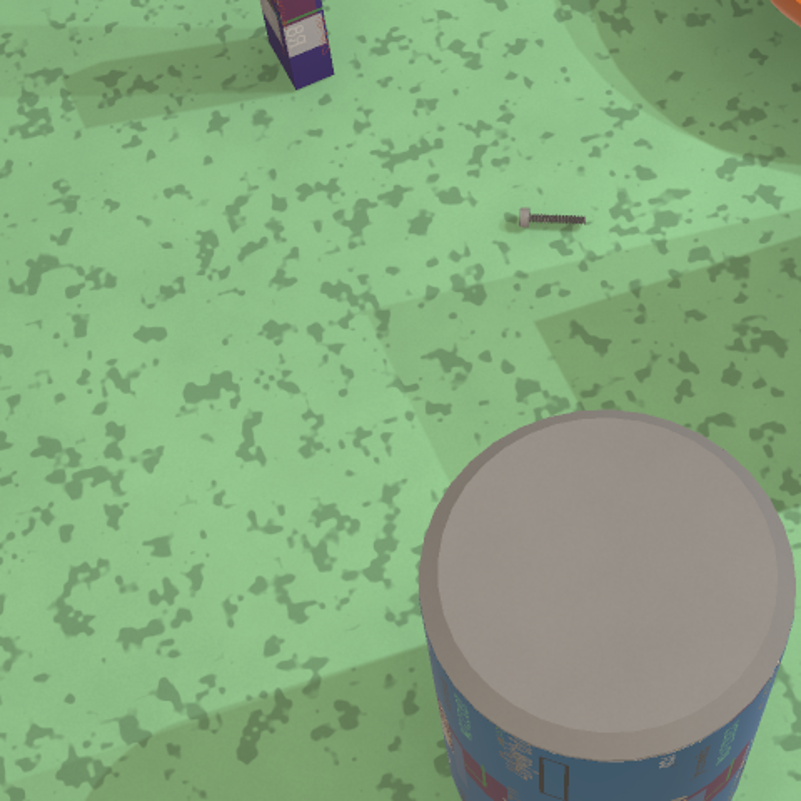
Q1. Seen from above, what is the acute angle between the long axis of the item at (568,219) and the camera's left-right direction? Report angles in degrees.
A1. 6

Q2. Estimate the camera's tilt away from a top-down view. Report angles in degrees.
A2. 28

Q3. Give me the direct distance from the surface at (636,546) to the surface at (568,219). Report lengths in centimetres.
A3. 18.3

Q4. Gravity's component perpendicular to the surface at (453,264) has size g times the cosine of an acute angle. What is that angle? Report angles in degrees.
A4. 0

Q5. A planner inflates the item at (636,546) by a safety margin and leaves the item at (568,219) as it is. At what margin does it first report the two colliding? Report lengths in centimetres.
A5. 11.5

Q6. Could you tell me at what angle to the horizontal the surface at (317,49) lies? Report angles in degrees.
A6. 90

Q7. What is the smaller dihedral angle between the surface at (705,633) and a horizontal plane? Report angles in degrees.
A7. 0

